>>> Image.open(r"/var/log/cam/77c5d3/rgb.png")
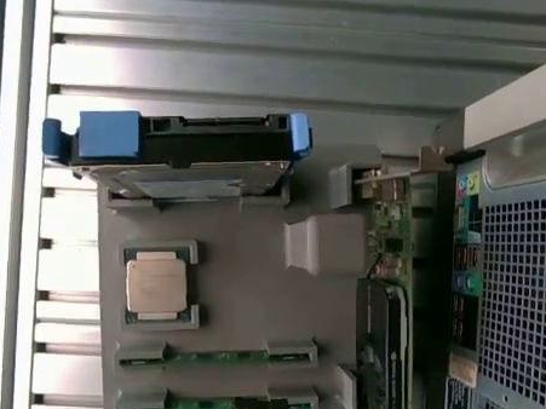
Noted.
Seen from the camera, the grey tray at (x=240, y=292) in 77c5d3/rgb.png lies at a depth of 35.6 cm.
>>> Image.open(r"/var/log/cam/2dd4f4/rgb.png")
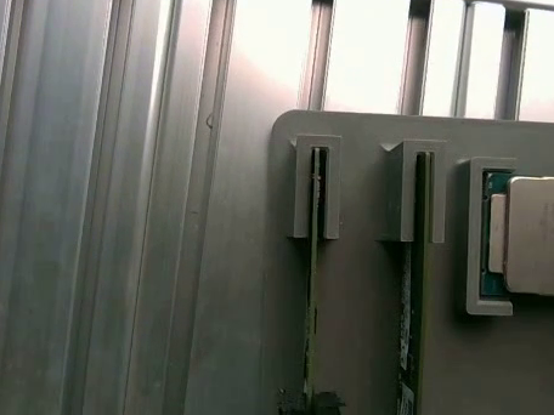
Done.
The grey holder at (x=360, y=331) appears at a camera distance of 18.0 cm.
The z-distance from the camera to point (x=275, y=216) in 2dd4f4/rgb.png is 18.7 cm.
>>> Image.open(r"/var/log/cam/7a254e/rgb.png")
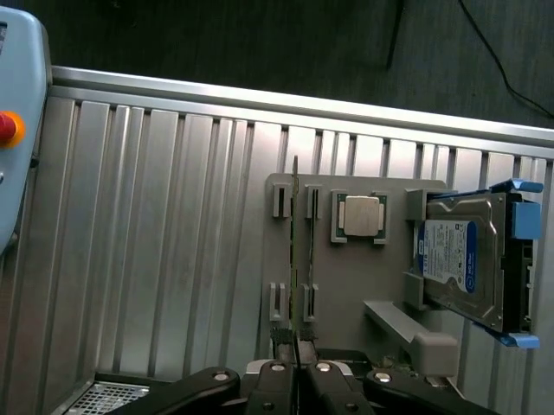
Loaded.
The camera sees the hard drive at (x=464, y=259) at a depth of 28.4 cm.
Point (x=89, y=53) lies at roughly 121.8 cm from the camera.
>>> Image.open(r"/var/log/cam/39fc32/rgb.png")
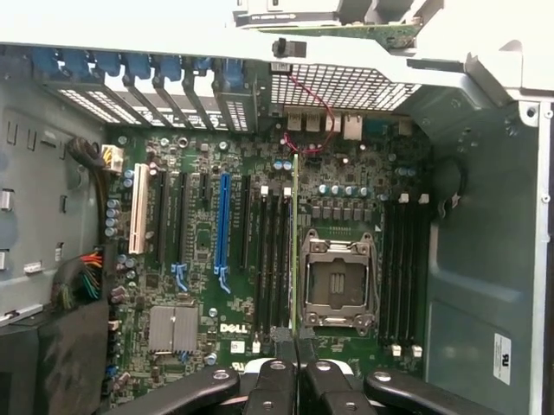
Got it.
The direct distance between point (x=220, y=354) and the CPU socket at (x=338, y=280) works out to 13.7 cm.
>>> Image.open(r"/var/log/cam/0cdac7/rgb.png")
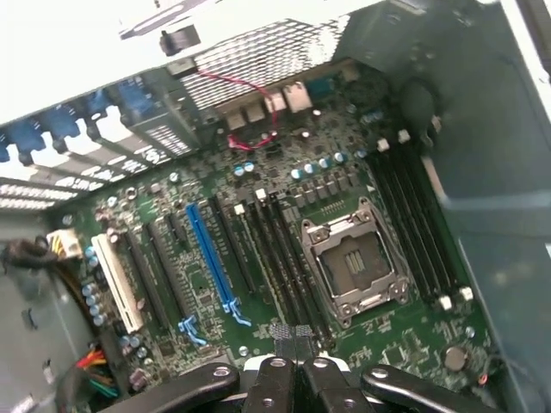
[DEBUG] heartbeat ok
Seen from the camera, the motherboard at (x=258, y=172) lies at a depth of 30.4 cm.
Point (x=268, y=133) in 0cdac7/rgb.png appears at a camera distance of 30.4 cm.
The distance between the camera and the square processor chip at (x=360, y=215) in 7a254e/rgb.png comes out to 37.2 cm.
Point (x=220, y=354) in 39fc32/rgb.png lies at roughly 33.4 cm from the camera.
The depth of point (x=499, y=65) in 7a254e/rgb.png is 130.1 cm.
